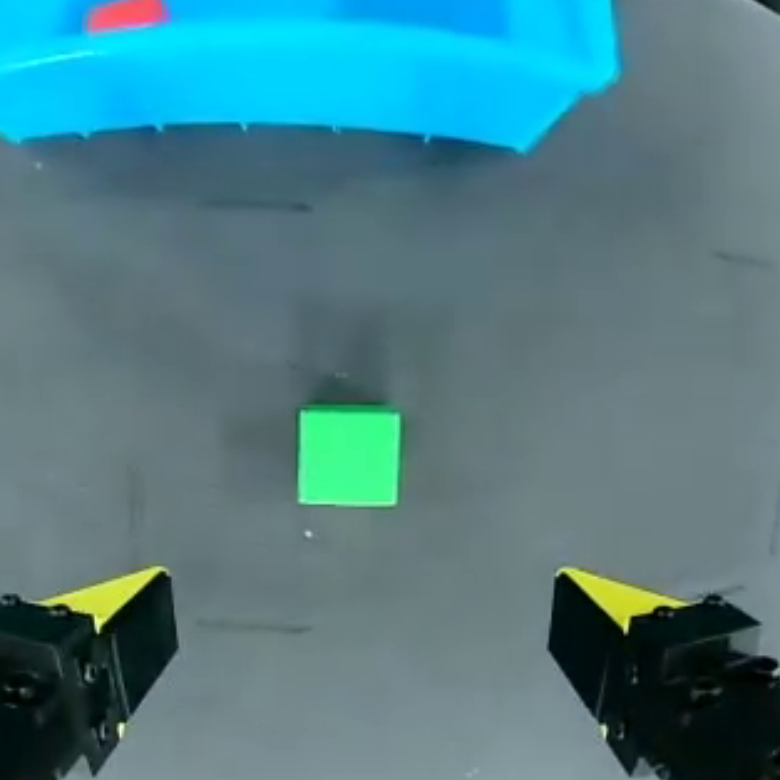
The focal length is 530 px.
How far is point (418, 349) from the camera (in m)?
0.18
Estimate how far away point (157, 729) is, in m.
0.18
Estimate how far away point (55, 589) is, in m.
0.18
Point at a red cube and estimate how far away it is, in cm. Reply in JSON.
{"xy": [122, 13], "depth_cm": 13.7}
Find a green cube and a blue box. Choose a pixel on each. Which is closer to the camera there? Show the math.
Green cube: pixel (351, 455), depth ≈ 15.6 cm
Blue box: pixel (272, 73), depth ≈ 13.1 cm
Depths: 13.1 < 15.6
Closer to the camera: blue box
